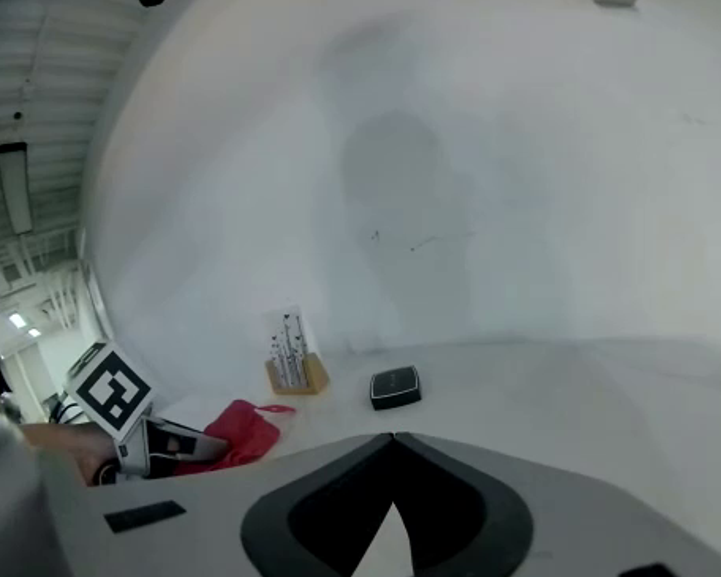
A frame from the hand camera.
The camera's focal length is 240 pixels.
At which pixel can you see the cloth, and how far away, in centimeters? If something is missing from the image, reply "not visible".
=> 242,429, 27.1 cm
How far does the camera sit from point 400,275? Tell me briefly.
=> Looks like 38.9 cm.
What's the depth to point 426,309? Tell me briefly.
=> Somewhere near 38.1 cm.
